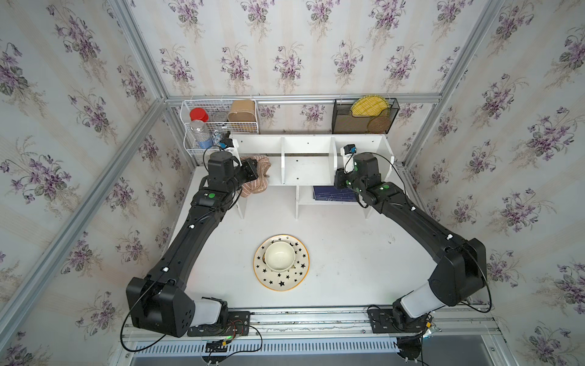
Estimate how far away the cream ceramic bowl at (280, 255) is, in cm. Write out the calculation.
Actual size ≈ 11.9 cm
Endpoints: (264, 255), (295, 255)
Size in the image = 295 - 264 = 31 px
Focal length ≈ 220 px
Distance from the camera = focal length * actual size / size in the image = 220 * 11.9 / 31 = 84.5 cm
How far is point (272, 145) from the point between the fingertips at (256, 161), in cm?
12.9
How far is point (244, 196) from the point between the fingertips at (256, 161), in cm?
12.9
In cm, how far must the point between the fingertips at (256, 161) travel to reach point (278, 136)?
13.4
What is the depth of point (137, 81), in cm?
82.2
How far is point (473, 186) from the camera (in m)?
0.870
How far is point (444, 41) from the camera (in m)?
0.823
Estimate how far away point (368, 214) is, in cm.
99.0
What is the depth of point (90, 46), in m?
0.631
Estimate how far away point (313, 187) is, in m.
0.938
